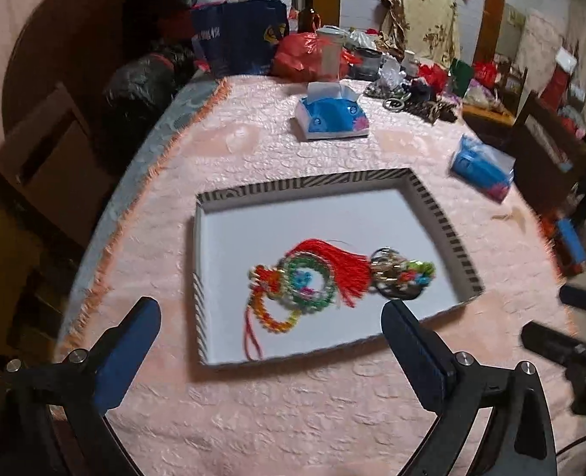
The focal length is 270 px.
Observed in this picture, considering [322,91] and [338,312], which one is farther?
[322,91]

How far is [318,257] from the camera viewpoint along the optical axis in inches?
12.67

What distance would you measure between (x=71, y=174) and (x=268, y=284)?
69.7 centimetres

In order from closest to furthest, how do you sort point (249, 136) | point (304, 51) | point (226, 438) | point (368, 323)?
point (226, 438), point (368, 323), point (249, 136), point (304, 51)

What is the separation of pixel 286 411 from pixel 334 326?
105mm

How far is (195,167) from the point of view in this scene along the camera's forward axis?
428 mm

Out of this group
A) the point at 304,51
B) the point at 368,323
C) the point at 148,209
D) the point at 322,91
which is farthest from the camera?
the point at 304,51

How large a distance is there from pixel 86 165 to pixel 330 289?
797 mm

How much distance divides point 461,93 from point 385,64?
5.097ft

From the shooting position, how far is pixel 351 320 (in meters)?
0.281

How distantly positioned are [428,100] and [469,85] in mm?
1769

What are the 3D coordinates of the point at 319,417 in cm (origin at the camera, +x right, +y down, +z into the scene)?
(3.0, 17.8, 21.9)

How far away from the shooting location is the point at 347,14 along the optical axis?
1.926 m

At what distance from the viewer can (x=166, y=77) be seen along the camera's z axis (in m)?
0.720

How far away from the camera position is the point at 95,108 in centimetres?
62.4

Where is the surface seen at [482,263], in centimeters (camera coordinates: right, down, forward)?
(29.1, 4.0, 33.0)

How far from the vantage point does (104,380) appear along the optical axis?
0.058 meters

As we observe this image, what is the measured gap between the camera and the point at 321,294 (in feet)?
0.980

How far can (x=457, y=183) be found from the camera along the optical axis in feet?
1.422

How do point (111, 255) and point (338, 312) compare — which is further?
point (111, 255)

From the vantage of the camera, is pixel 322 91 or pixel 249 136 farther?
pixel 249 136

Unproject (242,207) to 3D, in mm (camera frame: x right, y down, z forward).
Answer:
(-71, -44, 372)

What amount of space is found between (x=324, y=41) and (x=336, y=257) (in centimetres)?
56.2
